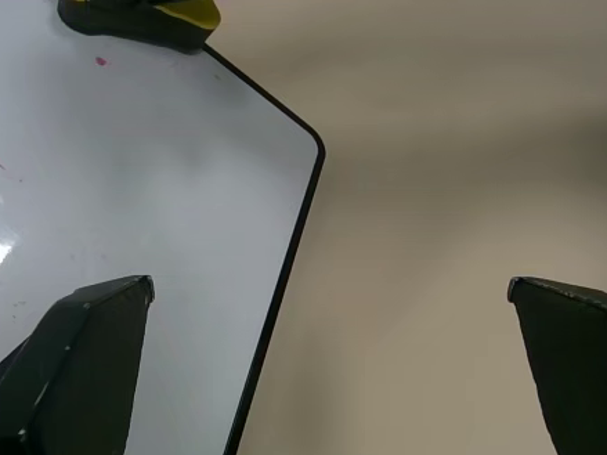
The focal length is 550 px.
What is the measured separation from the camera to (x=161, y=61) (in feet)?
0.83

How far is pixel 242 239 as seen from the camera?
233mm

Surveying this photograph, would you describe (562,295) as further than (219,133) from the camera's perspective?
No

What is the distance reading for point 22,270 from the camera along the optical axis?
0.17 m

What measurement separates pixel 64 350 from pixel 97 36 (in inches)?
8.10

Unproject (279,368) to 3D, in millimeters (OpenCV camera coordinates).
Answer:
(-10, 58, 221)

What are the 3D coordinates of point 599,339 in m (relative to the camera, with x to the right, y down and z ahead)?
(0.042, 0.016, 0.077)

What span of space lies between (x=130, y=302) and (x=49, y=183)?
4.70 inches

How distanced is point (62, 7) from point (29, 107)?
4.8cm

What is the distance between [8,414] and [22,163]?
0.15 meters

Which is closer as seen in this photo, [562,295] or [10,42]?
[562,295]

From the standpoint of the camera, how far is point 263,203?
251 millimetres

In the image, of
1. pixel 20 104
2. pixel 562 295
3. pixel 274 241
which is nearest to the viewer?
pixel 562 295

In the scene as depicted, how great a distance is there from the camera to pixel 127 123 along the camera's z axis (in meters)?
0.23

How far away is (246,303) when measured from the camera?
0.22 m

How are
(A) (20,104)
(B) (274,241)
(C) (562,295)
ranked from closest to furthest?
1. (C) (562,295)
2. (A) (20,104)
3. (B) (274,241)

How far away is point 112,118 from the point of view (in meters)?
0.22

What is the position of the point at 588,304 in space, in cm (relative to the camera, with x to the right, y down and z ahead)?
(4.2, 1.1, 8.1)

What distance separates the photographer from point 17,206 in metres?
0.18

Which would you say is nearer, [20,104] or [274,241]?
[20,104]

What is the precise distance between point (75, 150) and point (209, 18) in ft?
0.29

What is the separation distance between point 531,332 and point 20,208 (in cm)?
16.0

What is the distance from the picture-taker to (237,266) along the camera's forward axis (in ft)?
0.74
